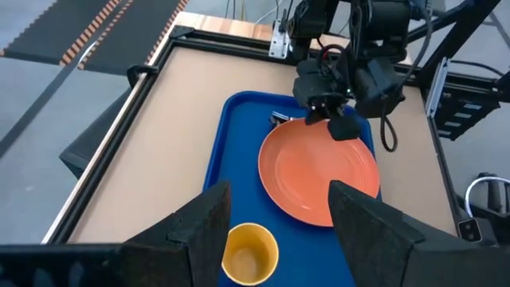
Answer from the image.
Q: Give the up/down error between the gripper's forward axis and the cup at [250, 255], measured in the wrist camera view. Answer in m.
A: down by 0.297
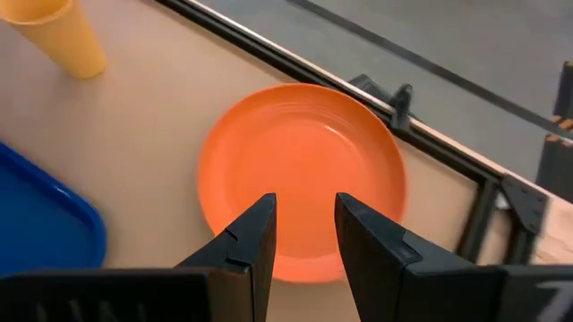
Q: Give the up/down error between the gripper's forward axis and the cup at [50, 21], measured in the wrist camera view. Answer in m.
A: up by 0.087
